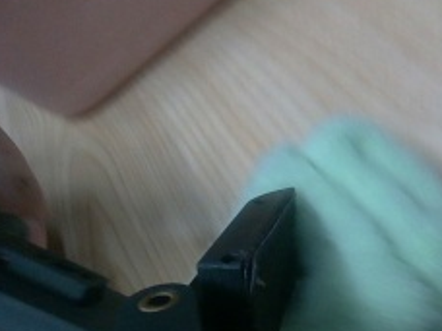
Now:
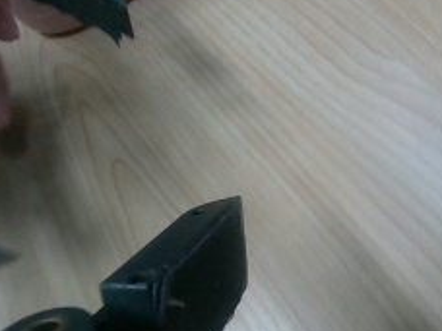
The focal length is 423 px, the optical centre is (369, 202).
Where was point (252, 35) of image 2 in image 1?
[263, 103]
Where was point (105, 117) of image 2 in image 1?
[111, 214]
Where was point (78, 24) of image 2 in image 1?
[93, 103]
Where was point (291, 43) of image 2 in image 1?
[305, 110]
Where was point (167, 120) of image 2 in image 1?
[169, 218]
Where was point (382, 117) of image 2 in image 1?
hidden
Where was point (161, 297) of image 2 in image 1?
on the gripper
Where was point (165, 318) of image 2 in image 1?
on the gripper
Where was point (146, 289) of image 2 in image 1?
on the gripper
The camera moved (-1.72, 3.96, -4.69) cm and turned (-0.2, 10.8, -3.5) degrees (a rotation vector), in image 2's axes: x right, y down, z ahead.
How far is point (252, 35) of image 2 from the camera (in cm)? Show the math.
In image 1: (263, 103)
Lens distortion: small
Corrected for the turn = (263, 103) rotated by (0.2, -10.8, 3.5) degrees = (180, 85)
Disparity in x = 180 - 252 = -72 px
Pixels from centre = 180 - 369 = -189 px
Depth = (focal length * move right - pixels from centre * move ahead) / disparity = (423 * (-1.72) - (-189) * (-4.69)) / (-72) = (-727.56 - 886.41) / (-72) = -1613.97 / (-72) = 22.4 cm
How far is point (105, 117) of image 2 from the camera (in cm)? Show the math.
In image 1: (111, 214)
Lens distortion: small
Corrected for the turn = (111, 214) rotated by (0.2, -10.8, 3.5) degrees = (-14, 193)
Disparity in x = -14 - 105 = -119 px
Pixels from centre = -14 - 369 = -383 px
Depth = (focal length * move right - pixels from centre * move ahead) / disparity = (423 * (-1.72) - (-383) * (-4.69)) / (-119) = (-727.56 - 1796.27) / (-119) = -2523.83 / (-119) = 21.2 cm
